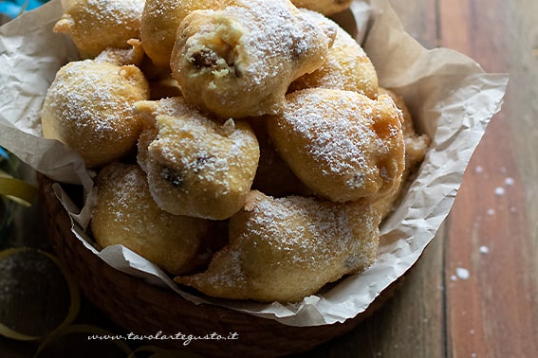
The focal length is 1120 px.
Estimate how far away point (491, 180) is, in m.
0.424
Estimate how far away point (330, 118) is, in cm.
33.4
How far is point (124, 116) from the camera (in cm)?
34.4
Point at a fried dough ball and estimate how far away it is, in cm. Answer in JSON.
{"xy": [289, 249], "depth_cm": 33.2}
